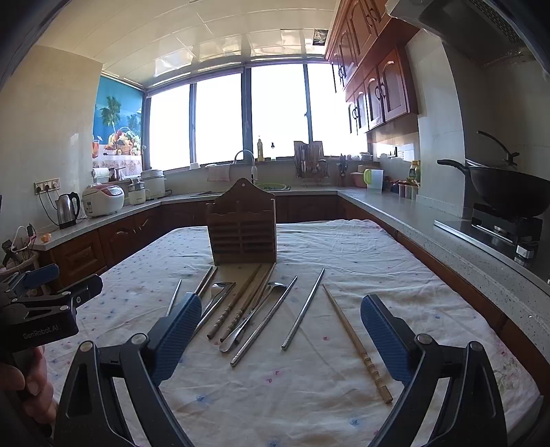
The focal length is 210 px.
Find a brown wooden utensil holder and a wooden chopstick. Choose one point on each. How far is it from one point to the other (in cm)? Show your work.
Brown wooden utensil holder: at (241, 216), depth ≈ 43.0 cm
Wooden chopstick: at (386, 396), depth ≈ 13.5 cm
Offset across the image ≈ 26.0 cm
Depth offset = 43.0 - 13.5 = 29.5 cm
Straight-line distance = √(offset across the image² + depth offset²) = √(26.0² + 29.5²) = 39.3 cm
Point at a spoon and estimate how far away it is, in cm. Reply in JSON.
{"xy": [230, 342], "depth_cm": 23.0}
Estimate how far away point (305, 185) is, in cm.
188.1
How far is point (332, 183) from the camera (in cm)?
184.0
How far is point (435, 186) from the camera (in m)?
0.736
